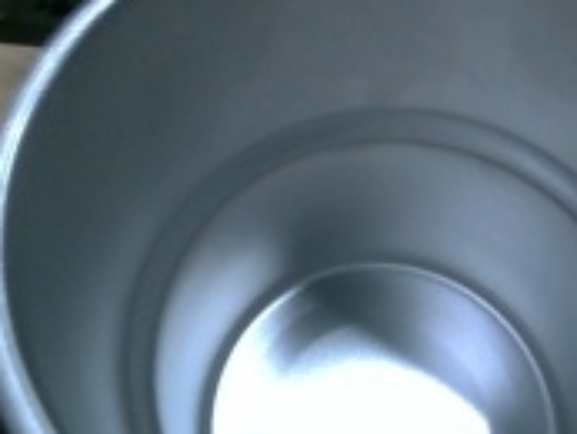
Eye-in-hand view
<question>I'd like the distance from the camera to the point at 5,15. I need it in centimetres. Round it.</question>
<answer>15 centimetres</answer>
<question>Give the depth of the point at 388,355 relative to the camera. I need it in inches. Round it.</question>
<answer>4 inches</answer>
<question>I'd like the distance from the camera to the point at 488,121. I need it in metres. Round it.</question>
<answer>0.09 metres</answer>
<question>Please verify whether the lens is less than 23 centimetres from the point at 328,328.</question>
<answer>Yes</answer>
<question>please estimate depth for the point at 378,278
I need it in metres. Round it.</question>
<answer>0.11 metres</answer>
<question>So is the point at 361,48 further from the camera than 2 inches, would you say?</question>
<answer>Yes</answer>
